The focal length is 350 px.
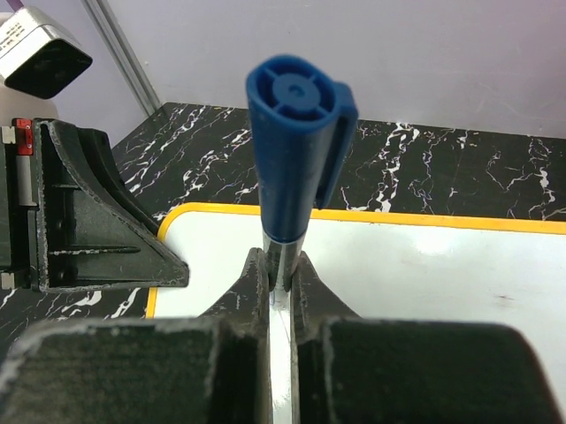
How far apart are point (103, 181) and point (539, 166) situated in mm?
469

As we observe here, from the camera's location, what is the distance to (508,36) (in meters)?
0.385

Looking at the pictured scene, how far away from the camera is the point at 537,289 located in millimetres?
154

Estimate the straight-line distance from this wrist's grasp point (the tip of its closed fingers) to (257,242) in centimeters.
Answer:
5.7

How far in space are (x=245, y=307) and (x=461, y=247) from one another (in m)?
0.123

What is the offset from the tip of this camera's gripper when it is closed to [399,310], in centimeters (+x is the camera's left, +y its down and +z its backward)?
(-5.7, 2.7, -2.1)

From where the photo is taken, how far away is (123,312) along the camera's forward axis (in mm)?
393

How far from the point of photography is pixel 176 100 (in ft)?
2.399

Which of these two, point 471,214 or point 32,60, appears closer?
point 32,60

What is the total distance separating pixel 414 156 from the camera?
0.472 meters

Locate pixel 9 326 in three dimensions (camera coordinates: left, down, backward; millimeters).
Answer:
(334, 134, -413)

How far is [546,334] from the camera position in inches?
5.93

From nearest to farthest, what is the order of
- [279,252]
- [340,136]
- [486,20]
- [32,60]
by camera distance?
[340,136], [279,252], [32,60], [486,20]

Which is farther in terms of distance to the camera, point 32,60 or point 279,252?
point 32,60

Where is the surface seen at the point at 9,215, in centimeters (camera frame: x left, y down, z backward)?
(15.2, 0.0, -18.7)

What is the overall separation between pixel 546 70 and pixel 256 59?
0.397 metres

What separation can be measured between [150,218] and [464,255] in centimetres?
19.5

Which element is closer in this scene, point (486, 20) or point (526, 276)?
point (526, 276)

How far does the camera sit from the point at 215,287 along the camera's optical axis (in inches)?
8.25

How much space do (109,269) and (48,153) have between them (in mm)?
76

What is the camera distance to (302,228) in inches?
3.06

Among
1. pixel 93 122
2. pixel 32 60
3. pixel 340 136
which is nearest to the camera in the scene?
pixel 340 136

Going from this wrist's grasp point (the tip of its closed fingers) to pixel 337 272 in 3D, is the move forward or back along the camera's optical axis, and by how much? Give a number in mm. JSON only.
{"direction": "forward", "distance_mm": 36}

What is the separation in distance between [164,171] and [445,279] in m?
0.499

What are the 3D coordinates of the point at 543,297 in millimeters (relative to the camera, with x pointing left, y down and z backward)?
(-115, 37, -153)

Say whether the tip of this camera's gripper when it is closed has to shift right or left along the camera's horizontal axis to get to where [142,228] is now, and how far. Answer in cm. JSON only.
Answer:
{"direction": "left", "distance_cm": 8.7}

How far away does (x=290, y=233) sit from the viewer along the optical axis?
77 mm
